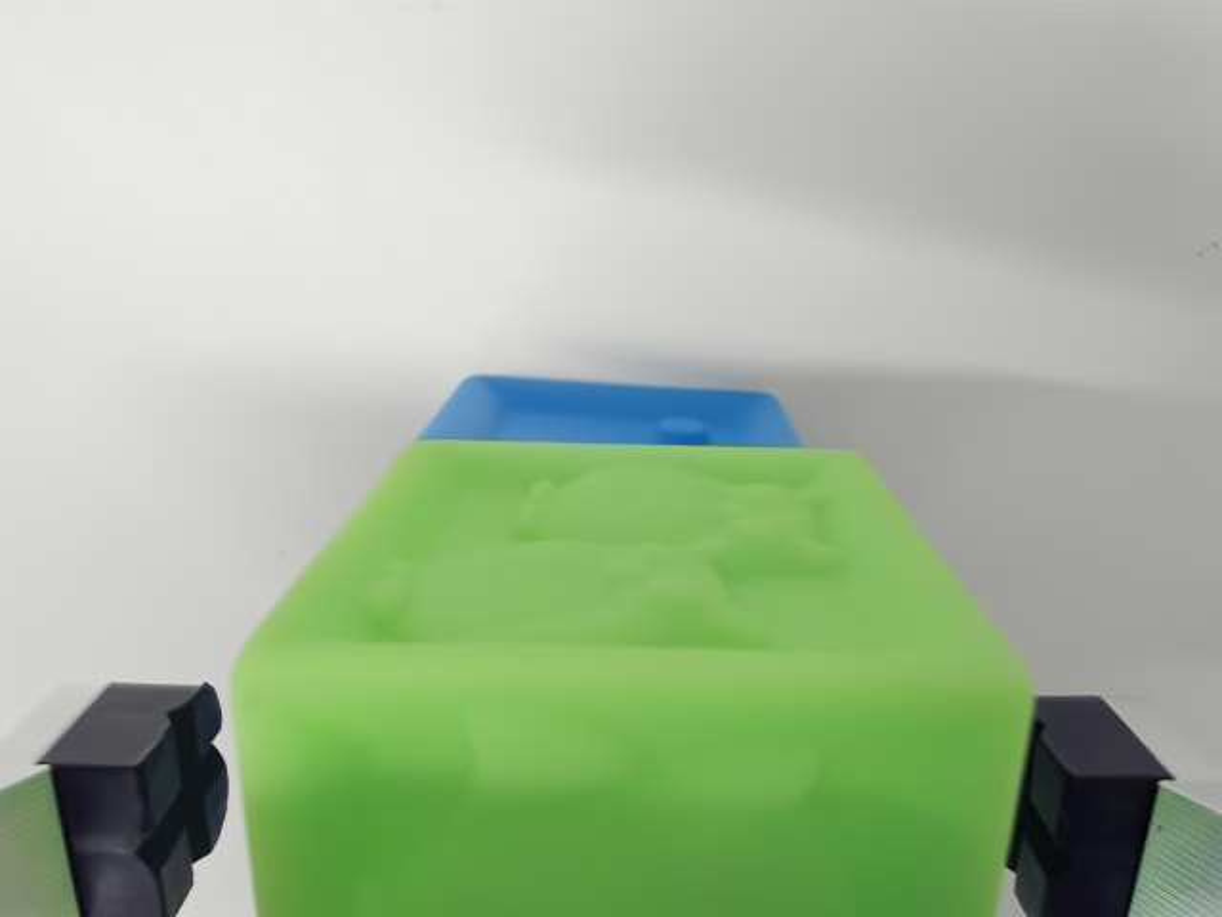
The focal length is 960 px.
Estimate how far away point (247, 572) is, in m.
0.18
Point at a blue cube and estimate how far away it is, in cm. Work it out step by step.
Location: (489, 405)
Endpoints: (442, 407), (788, 416)
Apparent size = √((788 − 442)² + (416 − 407)²) = 346 px
Physical size ≈ 5.5 cm
Distance from the camera = focal length × physical size / apparent size = 960 × 5.5 / 346 = 15.3 cm
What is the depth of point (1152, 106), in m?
0.15
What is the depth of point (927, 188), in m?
0.16
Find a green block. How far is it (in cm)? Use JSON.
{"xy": [575, 679], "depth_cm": 6.9}
